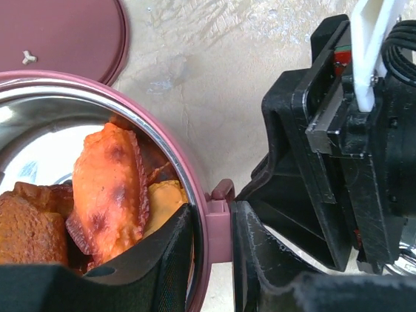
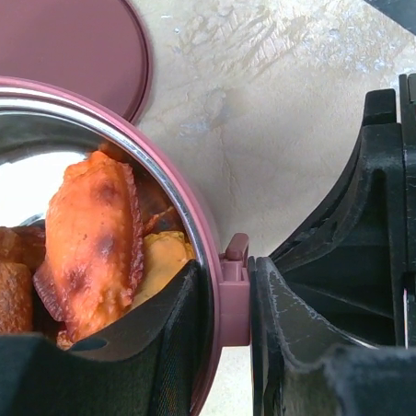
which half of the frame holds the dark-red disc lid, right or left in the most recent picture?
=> left
